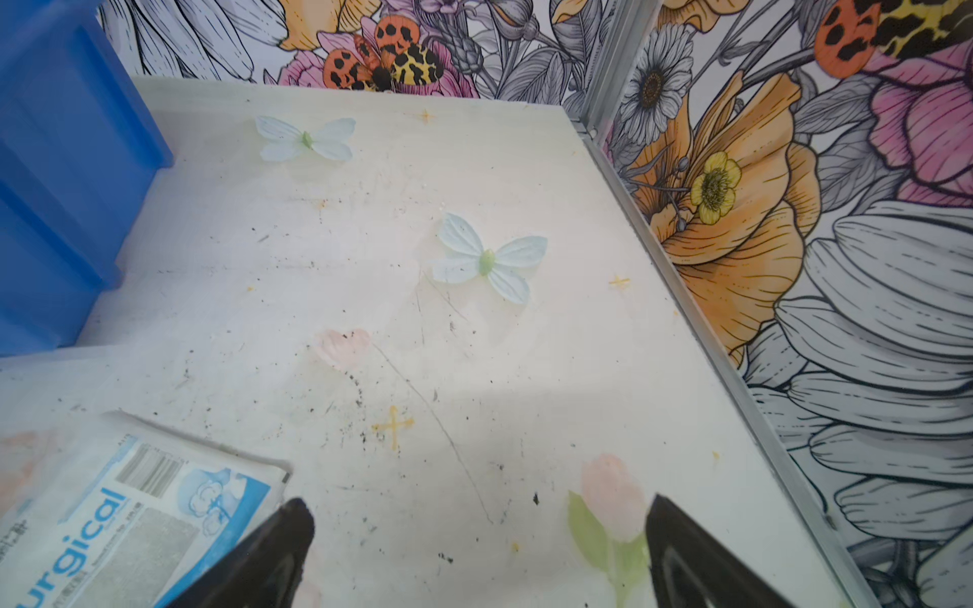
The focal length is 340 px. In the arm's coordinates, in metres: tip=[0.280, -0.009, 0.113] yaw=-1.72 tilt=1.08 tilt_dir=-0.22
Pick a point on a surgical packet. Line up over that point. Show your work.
Surgical packet: at (120, 521)
Going straight down, the gripper lands at: (449, 543)
Gap right in the picture ≈ -0.161 m
Gap up in the picture ≈ 0.008 m
Picture right, in the arm's axes = (cos(yaw), sin(yaw)) = (cos(-1.72), sin(-1.72)) = (-0.149, -0.989)
Picture up, in the arm's axes = (-sin(yaw), cos(yaw)) = (0.989, -0.149)
Move = gap right × picture right + gap up × picture up = -0.161 × (-0.149, -0.989) + 0.008 × (0.989, -0.149) = (0.032, 0.158) m
Target = tip + move = (0.280, -0.009) + (0.032, 0.158) = (0.312, 0.149) m
Distance to move = √(0.032² + 0.158²) = 0.161 m
Lined up before moving (within 0.02 m)? 0.161 ≥ 0.02, so no
